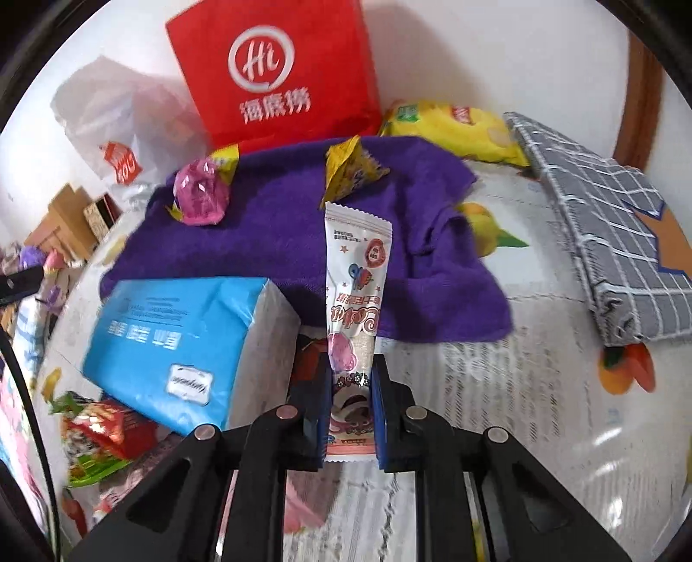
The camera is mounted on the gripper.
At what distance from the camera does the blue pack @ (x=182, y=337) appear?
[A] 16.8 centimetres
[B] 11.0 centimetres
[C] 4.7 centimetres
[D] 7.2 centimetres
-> [B] 11.0 centimetres
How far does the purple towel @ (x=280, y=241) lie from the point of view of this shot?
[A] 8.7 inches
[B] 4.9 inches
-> [A] 8.7 inches
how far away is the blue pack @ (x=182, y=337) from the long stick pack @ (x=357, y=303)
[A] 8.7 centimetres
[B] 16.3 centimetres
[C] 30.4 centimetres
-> [A] 8.7 centimetres
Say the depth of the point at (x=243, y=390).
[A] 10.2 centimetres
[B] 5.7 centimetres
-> [A] 10.2 centimetres
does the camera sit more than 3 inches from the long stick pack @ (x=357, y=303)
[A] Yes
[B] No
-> [A] Yes
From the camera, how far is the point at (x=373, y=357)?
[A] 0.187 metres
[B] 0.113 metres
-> [B] 0.113 metres
